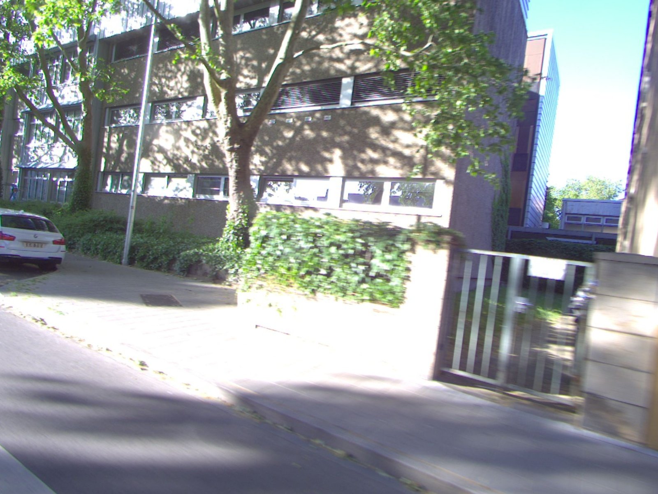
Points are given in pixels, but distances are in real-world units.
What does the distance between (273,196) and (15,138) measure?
25.6 m

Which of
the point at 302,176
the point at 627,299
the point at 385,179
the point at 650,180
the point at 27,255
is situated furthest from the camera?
the point at 302,176

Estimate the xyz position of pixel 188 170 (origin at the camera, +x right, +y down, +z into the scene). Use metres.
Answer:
(-6.97, -3.66, 20.63)

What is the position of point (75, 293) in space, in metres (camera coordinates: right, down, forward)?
(-4.81, 0.86, 7.88)

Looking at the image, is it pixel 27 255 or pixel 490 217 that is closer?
pixel 27 255

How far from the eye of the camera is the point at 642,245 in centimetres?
566

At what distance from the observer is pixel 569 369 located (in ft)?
19.9

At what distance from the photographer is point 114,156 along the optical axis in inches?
959

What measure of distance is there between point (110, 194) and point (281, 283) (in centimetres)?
2235

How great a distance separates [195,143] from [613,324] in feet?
65.6

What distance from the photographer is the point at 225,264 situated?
10930mm

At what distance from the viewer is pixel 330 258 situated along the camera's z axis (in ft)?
18.0

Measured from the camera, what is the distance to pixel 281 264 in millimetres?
5941

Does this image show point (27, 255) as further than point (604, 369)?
Yes

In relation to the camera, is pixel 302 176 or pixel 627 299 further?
pixel 302 176

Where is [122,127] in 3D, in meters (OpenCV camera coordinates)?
(-11.99, -6.64, 24.22)

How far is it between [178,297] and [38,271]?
17.7 feet

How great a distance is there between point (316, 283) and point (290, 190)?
49.8ft

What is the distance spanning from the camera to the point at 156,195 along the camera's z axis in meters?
22.4

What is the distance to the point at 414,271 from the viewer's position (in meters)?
4.82

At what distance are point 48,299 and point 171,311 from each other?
6.79 ft

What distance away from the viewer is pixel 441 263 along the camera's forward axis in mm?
4632

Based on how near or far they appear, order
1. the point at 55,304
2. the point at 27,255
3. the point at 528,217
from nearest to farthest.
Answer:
the point at 55,304 < the point at 27,255 < the point at 528,217
